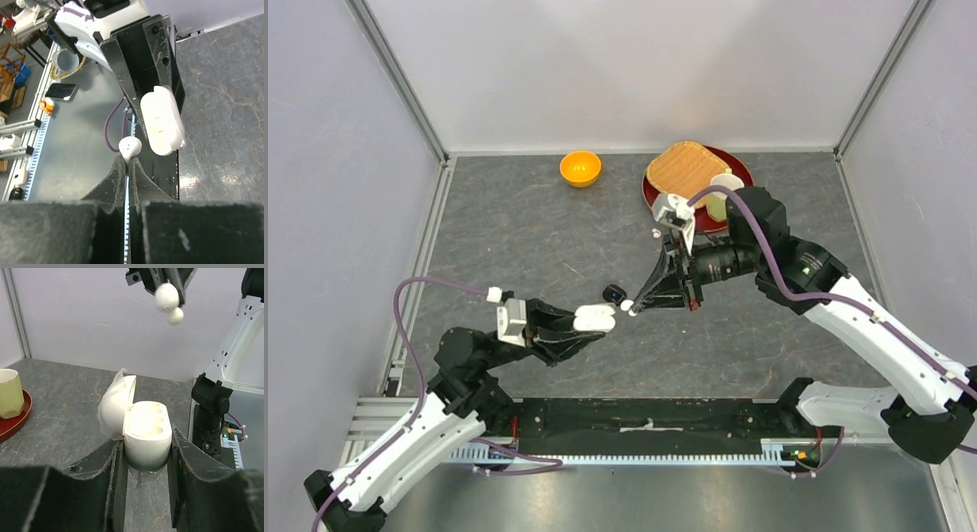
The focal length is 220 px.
Tell me the distance between the camera and the earbud seen at x=165, y=296. Measure in cm.

about 13.7 centimeters

is the pale green cup seen at x=0, y=392 closer than 100 centimeters to the camera

yes

distance from camera to point x=1, y=434? Measure in cm.

about 50.8 centimeters

Need depth of point x=153, y=494 from the camera. Measure in cm.

about 41.1 centimeters

Let me check the distance from the white charging case seen at x=147, y=433 to the red tray seen at x=10, y=422. Measure in cm.

about 57.1 centimeters

Are the camera and the red tray seen at x=10, y=422 separated by more than 100 centimeters?

no

